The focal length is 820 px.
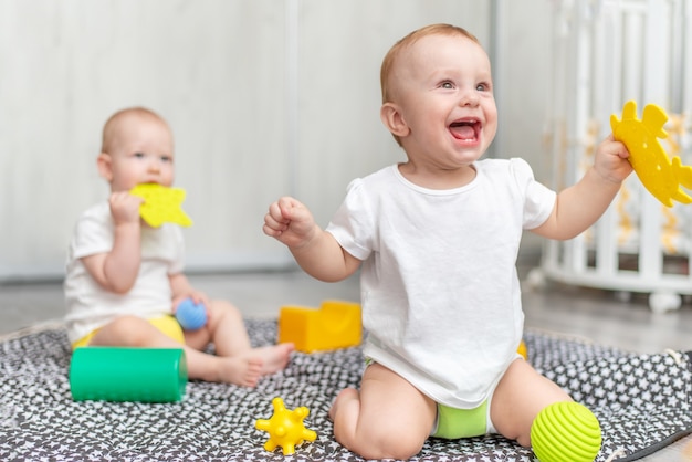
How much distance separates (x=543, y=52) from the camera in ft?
10.3

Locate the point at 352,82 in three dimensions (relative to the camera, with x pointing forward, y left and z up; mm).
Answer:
(2871, -21, 520)

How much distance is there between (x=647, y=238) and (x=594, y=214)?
1178 mm

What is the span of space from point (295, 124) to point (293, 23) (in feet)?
1.11

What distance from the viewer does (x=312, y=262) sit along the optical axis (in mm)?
957

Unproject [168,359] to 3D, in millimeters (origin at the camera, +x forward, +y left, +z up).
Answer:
(1136, 245, -178)

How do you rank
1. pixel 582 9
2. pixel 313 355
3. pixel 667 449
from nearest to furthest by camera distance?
pixel 667 449 → pixel 313 355 → pixel 582 9

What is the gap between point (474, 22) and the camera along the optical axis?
302cm

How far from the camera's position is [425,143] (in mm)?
965

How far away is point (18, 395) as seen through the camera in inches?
45.2

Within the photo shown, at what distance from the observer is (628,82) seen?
90.4 inches

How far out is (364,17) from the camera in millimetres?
2857

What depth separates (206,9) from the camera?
8.78ft

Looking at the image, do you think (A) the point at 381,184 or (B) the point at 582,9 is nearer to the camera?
(A) the point at 381,184

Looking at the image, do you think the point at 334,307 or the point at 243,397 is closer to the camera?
the point at 243,397

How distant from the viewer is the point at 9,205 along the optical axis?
2.48 metres

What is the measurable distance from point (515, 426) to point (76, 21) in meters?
2.05

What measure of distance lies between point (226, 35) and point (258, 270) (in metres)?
0.80

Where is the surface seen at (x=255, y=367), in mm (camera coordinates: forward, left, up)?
(1262, 138, -210)

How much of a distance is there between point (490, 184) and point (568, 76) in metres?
1.42

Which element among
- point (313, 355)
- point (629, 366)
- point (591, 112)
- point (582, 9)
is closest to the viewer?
point (629, 366)

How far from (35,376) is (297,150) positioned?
66.9 inches

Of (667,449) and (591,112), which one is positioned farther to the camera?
(591,112)
